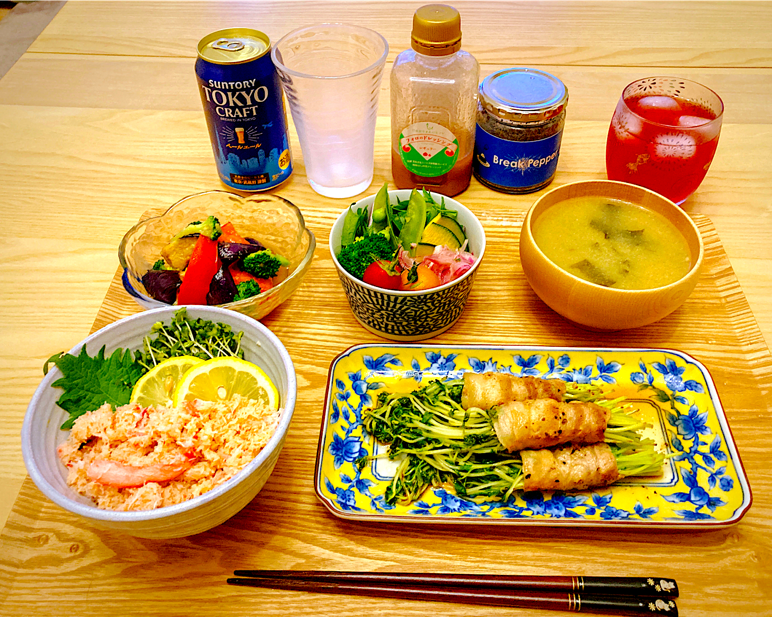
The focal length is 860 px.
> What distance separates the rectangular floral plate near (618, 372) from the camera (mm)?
517 millimetres
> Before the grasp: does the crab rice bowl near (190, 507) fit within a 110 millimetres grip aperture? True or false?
false
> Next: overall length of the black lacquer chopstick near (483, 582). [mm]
221 millimetres
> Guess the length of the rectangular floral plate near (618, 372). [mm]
232 millimetres
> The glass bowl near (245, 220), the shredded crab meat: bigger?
the glass bowl
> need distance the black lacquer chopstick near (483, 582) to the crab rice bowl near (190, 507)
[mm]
149 millimetres
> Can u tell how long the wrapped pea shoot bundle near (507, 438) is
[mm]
158 millimetres
